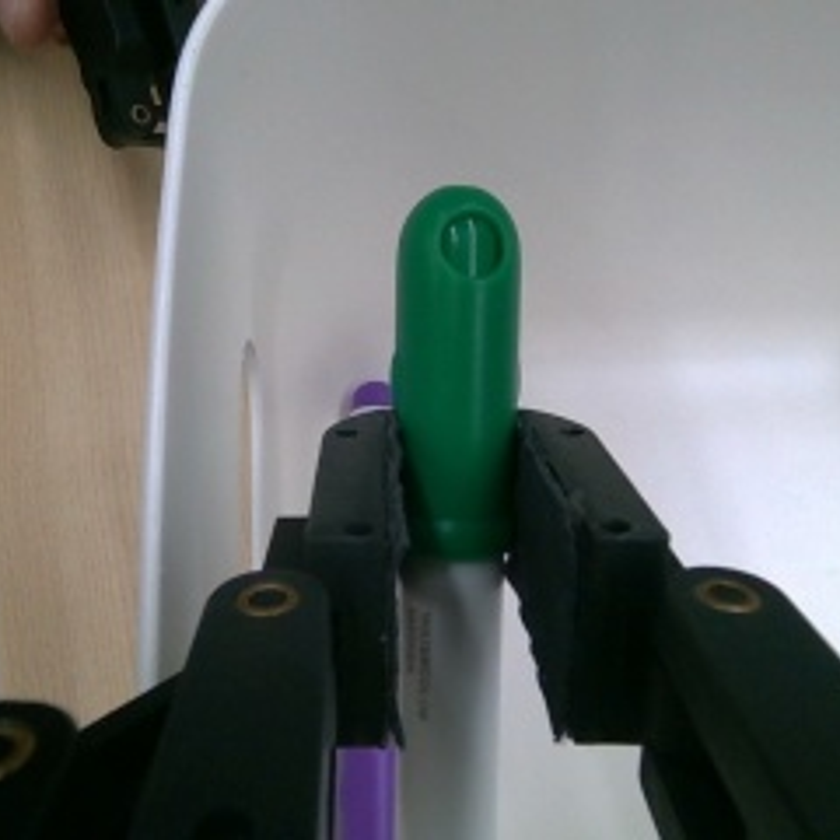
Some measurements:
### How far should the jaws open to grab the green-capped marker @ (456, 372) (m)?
0.016 m

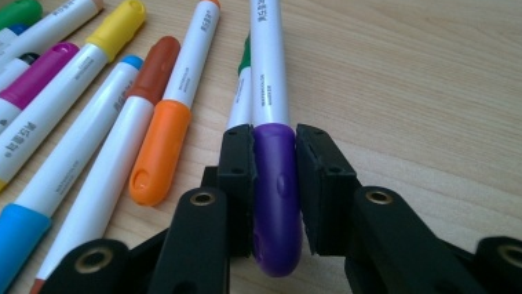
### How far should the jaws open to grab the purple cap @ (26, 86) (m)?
0.013 m

